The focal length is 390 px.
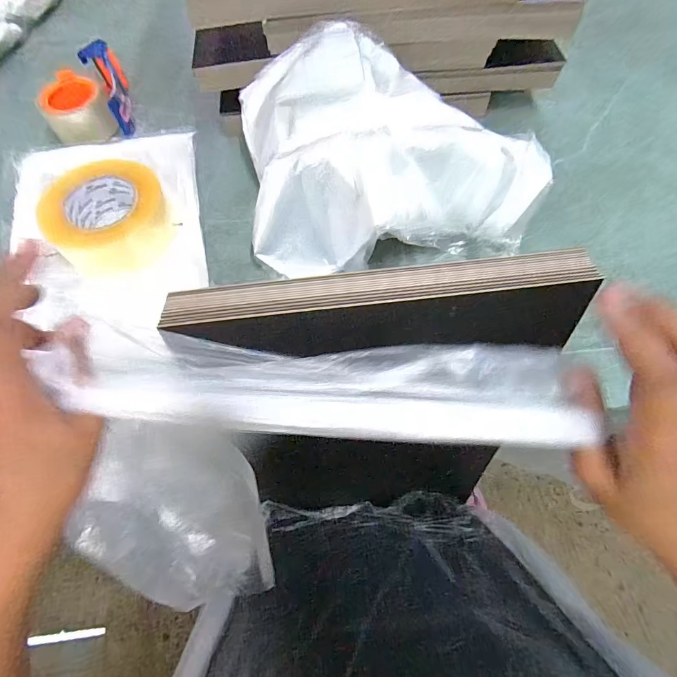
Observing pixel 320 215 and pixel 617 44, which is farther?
pixel 617 44

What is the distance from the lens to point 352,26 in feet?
1.39

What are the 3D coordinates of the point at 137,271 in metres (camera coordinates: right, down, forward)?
(-0.224, -0.075, 0.430)

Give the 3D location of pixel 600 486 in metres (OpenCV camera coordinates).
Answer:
(0.133, 0.075, 0.196)

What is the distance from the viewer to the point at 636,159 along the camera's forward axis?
52.8cm

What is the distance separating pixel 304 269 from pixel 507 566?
0.36 m

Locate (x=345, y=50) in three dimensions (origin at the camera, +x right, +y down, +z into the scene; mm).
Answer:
(7, -310, 415)

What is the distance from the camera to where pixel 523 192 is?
0.40 metres

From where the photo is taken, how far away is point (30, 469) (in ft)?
0.57

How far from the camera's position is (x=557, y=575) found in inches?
12.11

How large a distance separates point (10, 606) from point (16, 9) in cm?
93.3

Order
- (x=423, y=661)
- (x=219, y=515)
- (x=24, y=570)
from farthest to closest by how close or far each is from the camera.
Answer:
(x=219, y=515), (x=423, y=661), (x=24, y=570)

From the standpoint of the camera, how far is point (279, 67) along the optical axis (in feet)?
1.52

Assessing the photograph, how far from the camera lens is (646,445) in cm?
17.7

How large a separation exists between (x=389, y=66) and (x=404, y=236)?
0.20m

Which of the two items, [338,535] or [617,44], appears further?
[617,44]

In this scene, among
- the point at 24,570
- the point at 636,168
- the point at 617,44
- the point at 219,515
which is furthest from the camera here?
the point at 617,44

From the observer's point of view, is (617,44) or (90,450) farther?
(617,44)

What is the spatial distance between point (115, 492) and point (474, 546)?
319 mm

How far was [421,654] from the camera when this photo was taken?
24.8 centimetres

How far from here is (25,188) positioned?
0.49 metres

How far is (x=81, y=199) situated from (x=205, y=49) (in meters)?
0.25

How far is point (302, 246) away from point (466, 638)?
0.38 m
